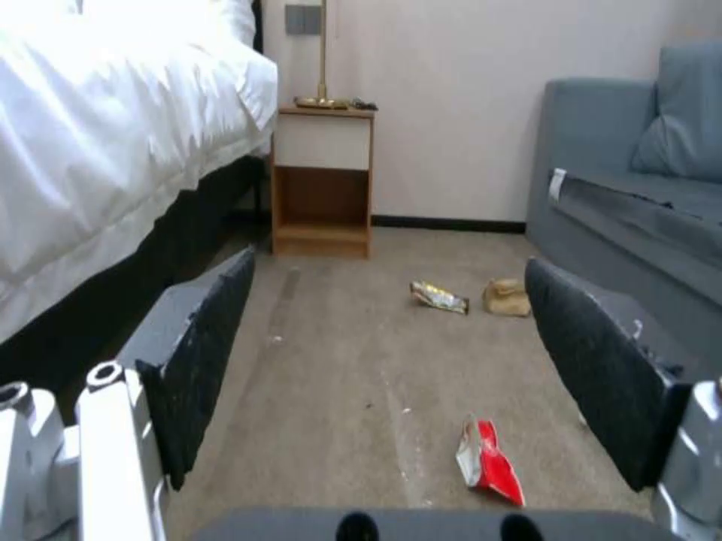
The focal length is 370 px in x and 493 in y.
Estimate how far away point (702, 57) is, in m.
1.42
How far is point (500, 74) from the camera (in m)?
1.72
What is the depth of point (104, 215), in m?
0.46
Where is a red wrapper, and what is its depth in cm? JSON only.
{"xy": [489, 463], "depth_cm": 65.9}
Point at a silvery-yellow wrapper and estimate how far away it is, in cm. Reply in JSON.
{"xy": [438, 297], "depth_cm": 121.4}
